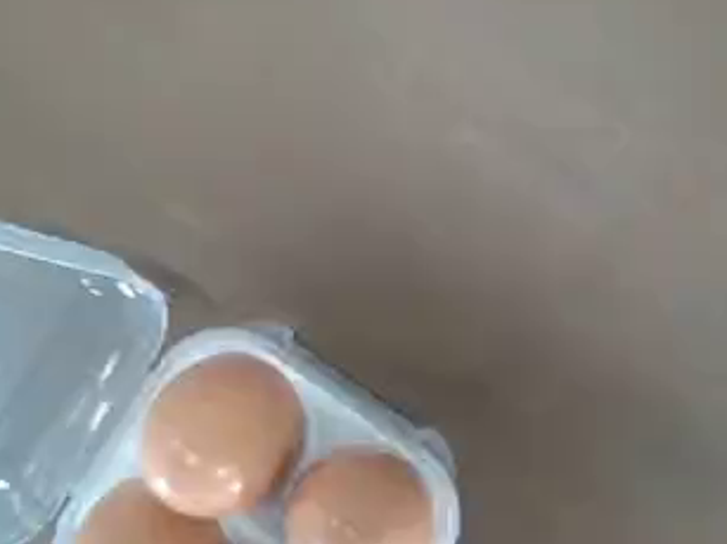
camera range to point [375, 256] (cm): 29
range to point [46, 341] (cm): 27
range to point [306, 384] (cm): 27
